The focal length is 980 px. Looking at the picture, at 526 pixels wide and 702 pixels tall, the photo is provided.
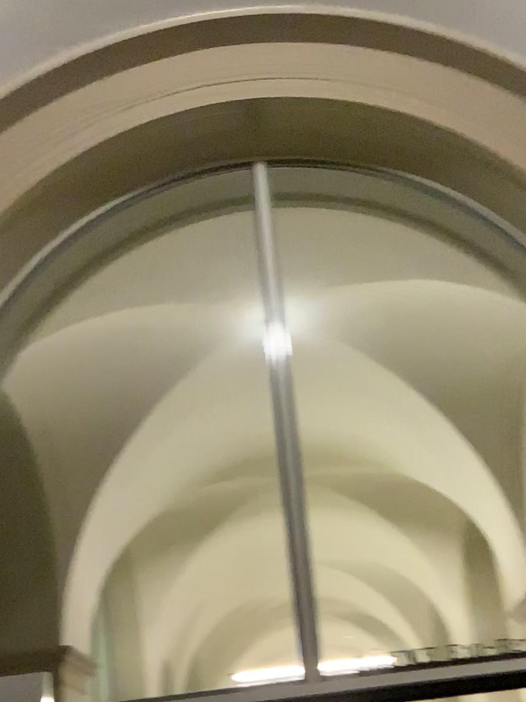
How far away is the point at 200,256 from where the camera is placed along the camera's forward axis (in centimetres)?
466

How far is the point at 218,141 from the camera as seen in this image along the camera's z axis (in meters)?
4.08

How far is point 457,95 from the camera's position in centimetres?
383

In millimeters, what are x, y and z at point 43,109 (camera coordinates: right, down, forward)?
(-855, -943, 3906)

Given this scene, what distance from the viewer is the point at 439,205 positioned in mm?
4399

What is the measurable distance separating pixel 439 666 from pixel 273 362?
128 cm

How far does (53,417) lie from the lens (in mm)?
4545

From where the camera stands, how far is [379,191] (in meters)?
4.44

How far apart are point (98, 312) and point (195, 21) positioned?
138 cm

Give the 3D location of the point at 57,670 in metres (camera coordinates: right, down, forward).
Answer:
(-0.73, 1.13, 3.50)

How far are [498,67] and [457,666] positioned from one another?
88.6 inches

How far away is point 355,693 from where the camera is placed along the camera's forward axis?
3.27m

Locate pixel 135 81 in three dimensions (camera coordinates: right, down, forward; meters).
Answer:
(-0.51, -1.07, 3.96)

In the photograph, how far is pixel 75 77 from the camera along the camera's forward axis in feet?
12.7

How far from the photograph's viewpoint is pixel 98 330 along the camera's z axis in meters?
4.59
